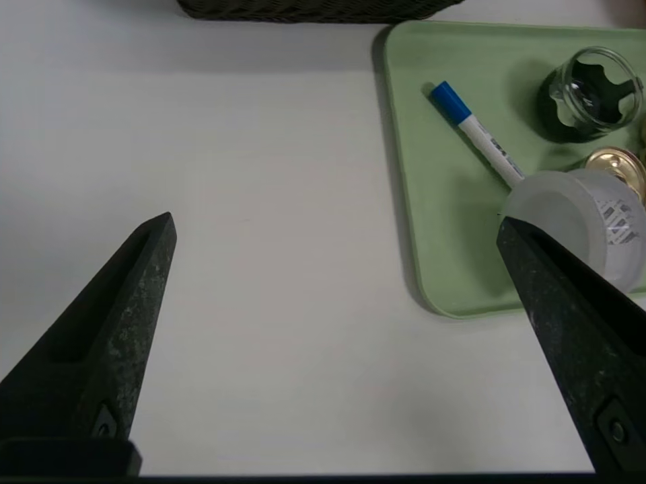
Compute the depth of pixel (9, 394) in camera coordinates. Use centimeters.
6.5 centimeters

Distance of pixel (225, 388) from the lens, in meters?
0.308 meters

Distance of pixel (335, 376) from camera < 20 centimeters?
no

